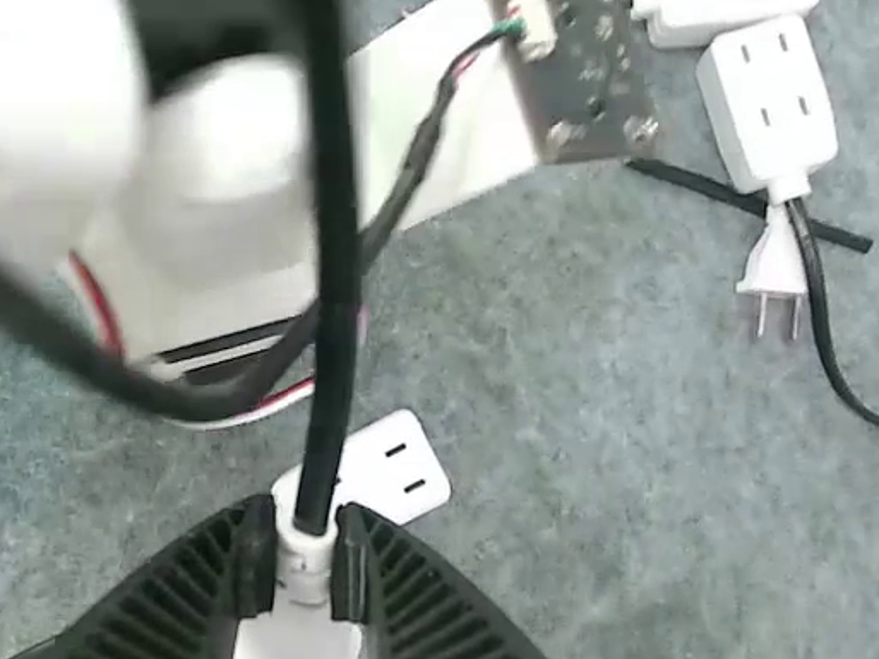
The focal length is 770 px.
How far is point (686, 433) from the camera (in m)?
0.27
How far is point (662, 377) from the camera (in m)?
0.27
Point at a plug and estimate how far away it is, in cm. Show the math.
Location: (759, 74)
Edge pixels: (745, 28), (797, 198)
Span in pixels = sqrt((797 - 745)^2 + (198 - 28)^2) = 178 px
Physical span: about 5.8 cm
Distance from the camera = focal length * physical span / span in pixels = 770 * 5.8 / 178 = 25.1 cm
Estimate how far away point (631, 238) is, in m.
0.27
